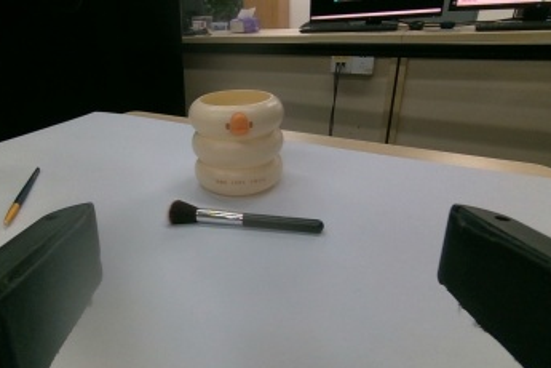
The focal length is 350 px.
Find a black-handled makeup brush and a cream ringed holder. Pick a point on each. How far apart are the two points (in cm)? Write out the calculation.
Black-handled makeup brush: pixel (243, 218), depth ≈ 32.8 cm
Cream ringed holder: pixel (237, 141), depth ≈ 35.1 cm
Offset in the image plane ≈ 7.6 cm
Depth offset = 35.1 − 32.8 = 2.3 cm
Total distance = √(offset in the image plane² + depth offset²) = √(7.6² + 2.3²) = 7.9 cm
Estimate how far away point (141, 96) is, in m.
1.58
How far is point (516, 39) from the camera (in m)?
0.90
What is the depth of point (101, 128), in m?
0.64
